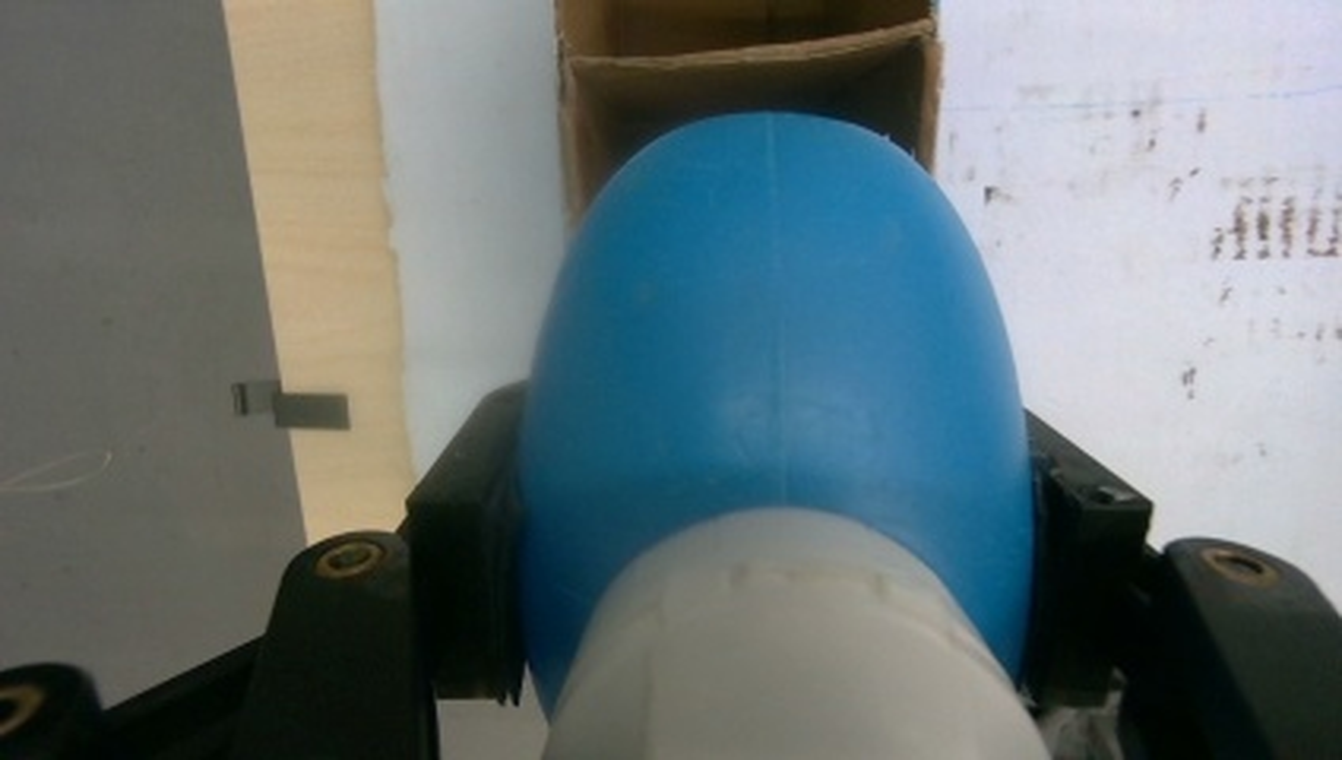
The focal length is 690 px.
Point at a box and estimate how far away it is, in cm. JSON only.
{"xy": [669, 61], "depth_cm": 17.4}
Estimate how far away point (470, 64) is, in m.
0.33
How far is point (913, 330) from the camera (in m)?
0.07
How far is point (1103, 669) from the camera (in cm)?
7.6
